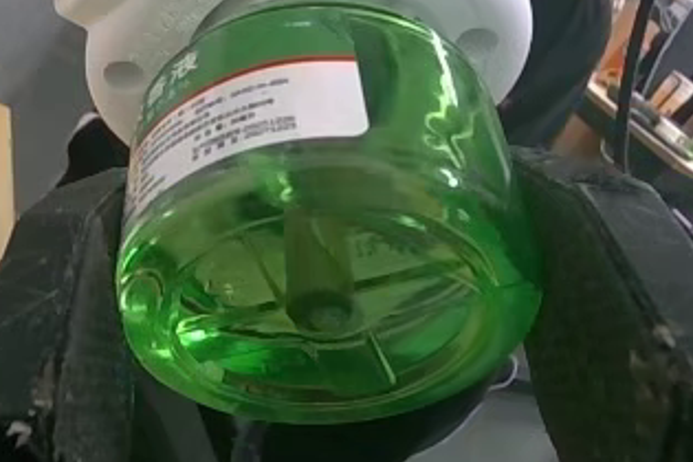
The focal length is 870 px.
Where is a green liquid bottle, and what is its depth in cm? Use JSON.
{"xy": [328, 258], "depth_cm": 8.4}
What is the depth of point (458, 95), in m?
0.088
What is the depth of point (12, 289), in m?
0.075
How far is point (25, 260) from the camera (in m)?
0.079
